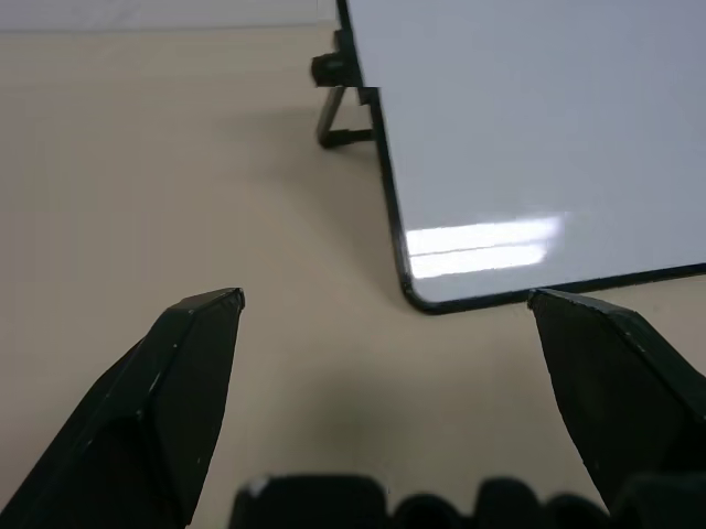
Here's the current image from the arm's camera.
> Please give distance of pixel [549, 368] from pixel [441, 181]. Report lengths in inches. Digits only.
4.0
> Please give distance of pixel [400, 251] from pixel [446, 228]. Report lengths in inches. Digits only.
0.9
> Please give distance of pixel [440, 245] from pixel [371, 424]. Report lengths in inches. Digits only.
3.1
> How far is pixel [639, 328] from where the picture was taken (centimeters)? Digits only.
7.1
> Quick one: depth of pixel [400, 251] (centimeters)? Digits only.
16.9
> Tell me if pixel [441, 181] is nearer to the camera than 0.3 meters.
yes
